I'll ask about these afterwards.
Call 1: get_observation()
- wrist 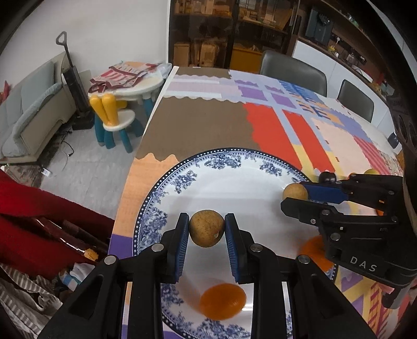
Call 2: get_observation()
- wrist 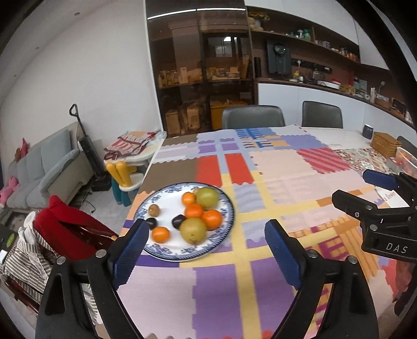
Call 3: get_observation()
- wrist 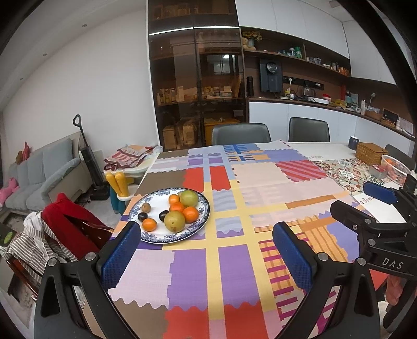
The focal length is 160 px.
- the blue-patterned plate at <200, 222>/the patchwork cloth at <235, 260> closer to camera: the patchwork cloth
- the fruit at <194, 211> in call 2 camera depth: 0.305 meters
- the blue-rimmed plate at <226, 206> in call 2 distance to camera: 0.335 meters
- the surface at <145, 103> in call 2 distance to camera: 1.484 meters
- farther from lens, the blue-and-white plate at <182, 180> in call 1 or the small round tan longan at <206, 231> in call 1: the blue-and-white plate
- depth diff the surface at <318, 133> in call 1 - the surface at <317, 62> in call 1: -0.428 meters
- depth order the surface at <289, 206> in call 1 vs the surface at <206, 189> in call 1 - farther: the surface at <206, 189> in call 1
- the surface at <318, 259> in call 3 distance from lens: 0.061 meters
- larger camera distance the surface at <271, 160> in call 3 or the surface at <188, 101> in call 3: the surface at <188, 101> in call 3
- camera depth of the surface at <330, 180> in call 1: 0.175 meters
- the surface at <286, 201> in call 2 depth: 0.340 meters
